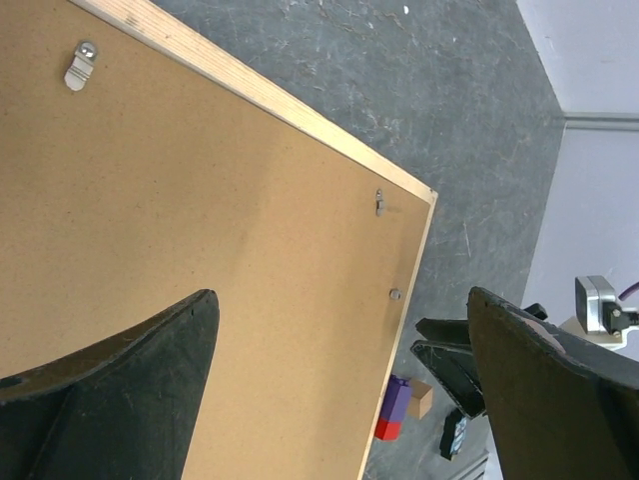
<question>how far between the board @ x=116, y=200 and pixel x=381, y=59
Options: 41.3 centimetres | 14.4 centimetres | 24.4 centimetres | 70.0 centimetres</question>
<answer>24.4 centimetres</answer>
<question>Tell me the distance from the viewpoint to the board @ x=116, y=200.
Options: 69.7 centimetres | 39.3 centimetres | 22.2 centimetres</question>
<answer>22.2 centimetres</answer>
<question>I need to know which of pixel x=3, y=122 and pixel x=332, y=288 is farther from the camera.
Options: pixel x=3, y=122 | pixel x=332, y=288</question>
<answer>pixel x=332, y=288</answer>
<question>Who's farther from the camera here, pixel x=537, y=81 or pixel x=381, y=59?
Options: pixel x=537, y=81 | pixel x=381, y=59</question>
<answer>pixel x=537, y=81</answer>
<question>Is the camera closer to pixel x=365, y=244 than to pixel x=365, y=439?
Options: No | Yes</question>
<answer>Yes</answer>
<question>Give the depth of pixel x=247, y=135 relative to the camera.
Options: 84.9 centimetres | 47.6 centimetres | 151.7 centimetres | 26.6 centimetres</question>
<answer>26.6 centimetres</answer>
